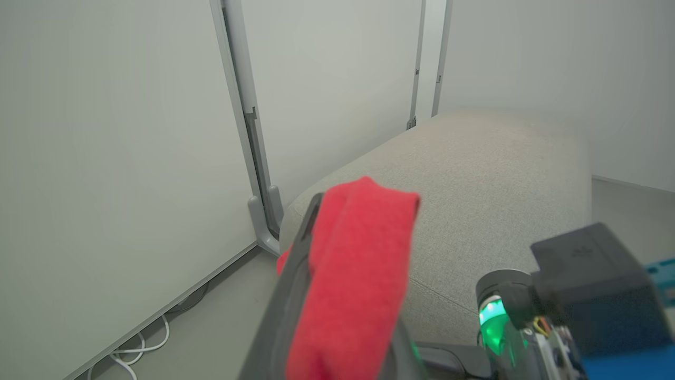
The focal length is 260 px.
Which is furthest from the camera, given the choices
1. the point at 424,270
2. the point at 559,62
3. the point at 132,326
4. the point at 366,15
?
the point at 559,62

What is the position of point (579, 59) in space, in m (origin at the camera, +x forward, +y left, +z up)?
(1.003, -0.987, 0.503)

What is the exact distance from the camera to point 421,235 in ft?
1.433

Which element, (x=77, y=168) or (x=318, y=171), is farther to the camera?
(x=318, y=171)

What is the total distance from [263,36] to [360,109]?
1.786 ft

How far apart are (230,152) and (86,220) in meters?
0.329

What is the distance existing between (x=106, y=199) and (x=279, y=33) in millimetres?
572

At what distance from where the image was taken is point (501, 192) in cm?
52.0

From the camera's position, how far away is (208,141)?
0.633 m

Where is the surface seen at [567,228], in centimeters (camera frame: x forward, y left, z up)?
(44.2, -40.7, -8.3)

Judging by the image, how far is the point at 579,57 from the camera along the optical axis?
39.37 inches

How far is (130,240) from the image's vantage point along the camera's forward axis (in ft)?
1.800

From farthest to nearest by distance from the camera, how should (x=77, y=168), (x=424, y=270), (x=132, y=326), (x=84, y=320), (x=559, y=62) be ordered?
(x=559, y=62) → (x=132, y=326) → (x=84, y=320) → (x=77, y=168) → (x=424, y=270)

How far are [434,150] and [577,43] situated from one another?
0.880 metres

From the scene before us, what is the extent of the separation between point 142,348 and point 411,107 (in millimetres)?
1547

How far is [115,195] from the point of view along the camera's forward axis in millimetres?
504

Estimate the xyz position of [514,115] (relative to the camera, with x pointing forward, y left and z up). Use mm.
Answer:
(1042, -729, 274)

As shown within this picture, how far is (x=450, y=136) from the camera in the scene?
2.628ft

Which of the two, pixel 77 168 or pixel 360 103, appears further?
pixel 360 103

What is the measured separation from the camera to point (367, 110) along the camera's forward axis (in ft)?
3.804

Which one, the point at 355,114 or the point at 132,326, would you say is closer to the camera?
the point at 132,326

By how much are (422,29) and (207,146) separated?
124.1 centimetres

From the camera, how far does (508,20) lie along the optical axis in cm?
108.1
